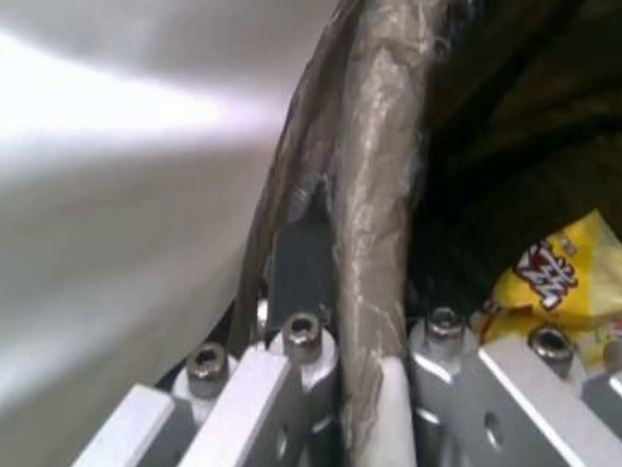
nearer to lens (point [48, 343] / point [209, 77]): Point [48, 343].
sensor-to-point [10, 172] distance: 129 mm.
front-most of point [194, 72], point [420, 24]: Point [420, 24].
